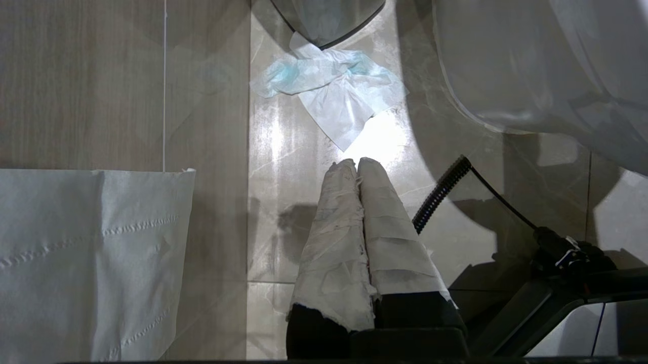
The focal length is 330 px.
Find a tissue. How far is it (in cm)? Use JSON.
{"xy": [350, 89], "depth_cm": 59.1}
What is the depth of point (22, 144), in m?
0.186
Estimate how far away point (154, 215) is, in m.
0.147
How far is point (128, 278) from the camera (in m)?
0.134
